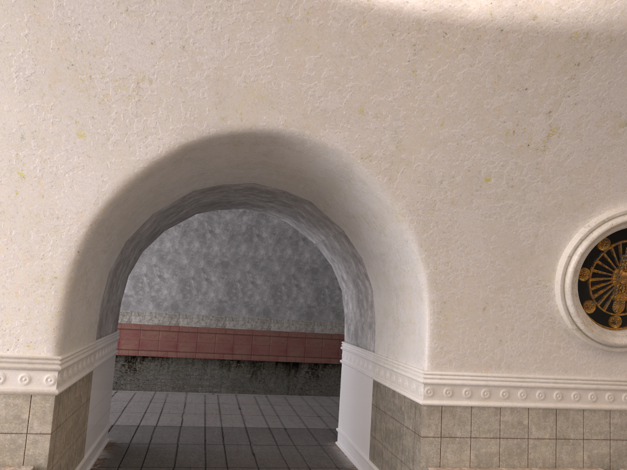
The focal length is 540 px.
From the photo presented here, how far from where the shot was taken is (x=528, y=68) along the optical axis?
11.8 feet

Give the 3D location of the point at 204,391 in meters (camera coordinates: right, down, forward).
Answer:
(-2.39, 3.41, 11.85)

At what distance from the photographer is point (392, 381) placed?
4907 millimetres

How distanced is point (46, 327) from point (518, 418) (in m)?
3.65

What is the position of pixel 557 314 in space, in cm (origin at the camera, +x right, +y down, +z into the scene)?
(201, 66, 447)

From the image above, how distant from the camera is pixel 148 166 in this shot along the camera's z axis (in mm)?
3679

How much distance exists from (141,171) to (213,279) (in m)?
8.41

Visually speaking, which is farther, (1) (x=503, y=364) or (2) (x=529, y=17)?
(1) (x=503, y=364)

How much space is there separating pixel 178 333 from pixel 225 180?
7389 mm

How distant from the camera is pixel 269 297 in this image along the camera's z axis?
12.2m

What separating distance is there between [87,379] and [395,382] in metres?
2.71

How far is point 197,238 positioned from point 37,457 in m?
8.01

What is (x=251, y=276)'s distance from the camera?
1204 cm

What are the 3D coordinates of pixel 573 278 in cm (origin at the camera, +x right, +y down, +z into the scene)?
(208, 35, 434)

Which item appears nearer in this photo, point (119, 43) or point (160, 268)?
point (119, 43)

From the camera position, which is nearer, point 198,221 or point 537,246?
point 537,246

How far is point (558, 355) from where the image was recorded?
4485 mm

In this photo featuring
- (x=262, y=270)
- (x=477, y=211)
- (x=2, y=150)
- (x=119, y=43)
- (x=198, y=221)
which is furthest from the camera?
(x=262, y=270)

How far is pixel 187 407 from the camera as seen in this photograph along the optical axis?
26.6 ft

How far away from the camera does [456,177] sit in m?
4.02

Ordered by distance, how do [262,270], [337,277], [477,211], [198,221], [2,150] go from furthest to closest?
[262,270]
[198,221]
[337,277]
[477,211]
[2,150]

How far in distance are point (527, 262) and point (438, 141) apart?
130 centimetres

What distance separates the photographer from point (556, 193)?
13.8 ft
